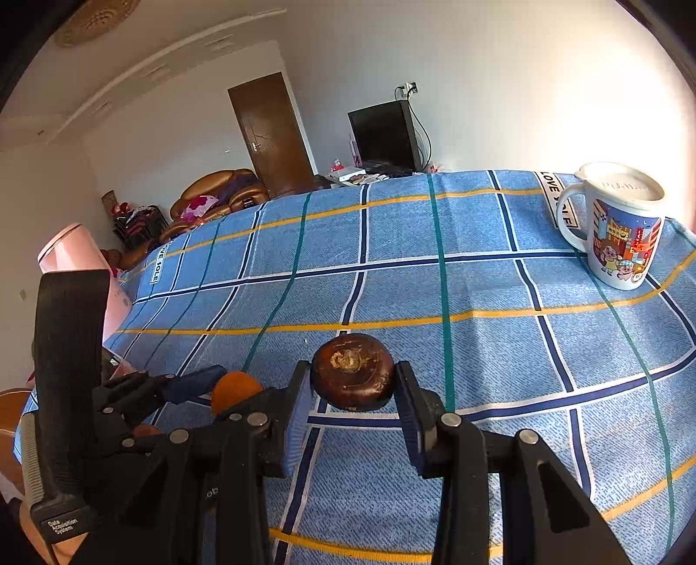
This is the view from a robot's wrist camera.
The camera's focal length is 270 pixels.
[request] Which is at a greater distance from the camera, the dark brown round fruit at [353, 372] or the spot at [463, 440]?
[reply] The dark brown round fruit at [353, 372].
[request] Estimate the camera's range to the spot at [463, 236]. [cm] A rough figure will do. Write numbers in words.
[reply] Twenty-five centimetres.
[request] Tell me: the spot at [472, 340] or the spot at [195, 440], which is nearer the camera?
[reply] The spot at [195, 440].
[request] How far from the camera would you say the spot at [357, 165] is? [cm] A rough figure will do. Write numbers in words.
[reply] Two hundred seventeen centimetres.
